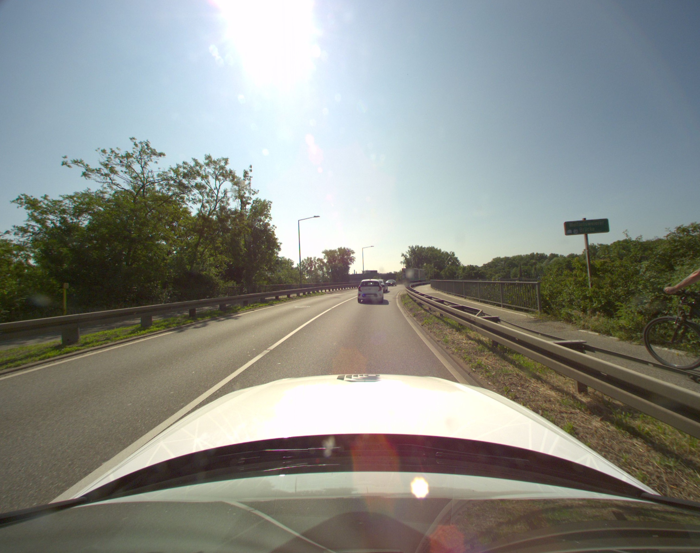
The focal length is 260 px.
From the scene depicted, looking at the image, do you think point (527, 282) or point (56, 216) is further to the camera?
point (56, 216)

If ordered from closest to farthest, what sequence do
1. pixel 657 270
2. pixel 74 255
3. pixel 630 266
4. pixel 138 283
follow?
pixel 657 270
pixel 630 266
pixel 74 255
pixel 138 283

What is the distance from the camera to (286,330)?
754 cm

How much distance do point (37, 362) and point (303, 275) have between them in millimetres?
28248

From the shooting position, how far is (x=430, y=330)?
699 centimetres

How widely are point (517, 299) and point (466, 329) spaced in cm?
417

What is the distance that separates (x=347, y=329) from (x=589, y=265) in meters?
6.65

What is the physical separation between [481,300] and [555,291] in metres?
4.92

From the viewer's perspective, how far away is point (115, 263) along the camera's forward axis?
36.9 feet

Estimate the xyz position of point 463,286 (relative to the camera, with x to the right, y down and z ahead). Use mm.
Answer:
(6289, 645, 15240)

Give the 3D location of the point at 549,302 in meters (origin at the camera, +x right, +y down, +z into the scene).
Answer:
(5.52, 0.77, 7.44)

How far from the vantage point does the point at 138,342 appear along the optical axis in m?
6.26

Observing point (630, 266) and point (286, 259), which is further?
point (286, 259)

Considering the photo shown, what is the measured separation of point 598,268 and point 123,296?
1763 centimetres

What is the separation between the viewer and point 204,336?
6.93 meters

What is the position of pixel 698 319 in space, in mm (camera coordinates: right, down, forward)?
(4390, 557, 3345)

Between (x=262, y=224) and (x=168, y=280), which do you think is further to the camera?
(x=262, y=224)

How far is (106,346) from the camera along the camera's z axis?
5943 millimetres

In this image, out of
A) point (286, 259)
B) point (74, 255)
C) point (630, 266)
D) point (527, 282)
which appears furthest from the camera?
point (286, 259)

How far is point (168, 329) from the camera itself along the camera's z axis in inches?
307

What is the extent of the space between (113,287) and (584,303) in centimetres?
1597

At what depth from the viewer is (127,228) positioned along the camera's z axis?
12.3 metres

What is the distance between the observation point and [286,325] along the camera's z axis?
27.7ft
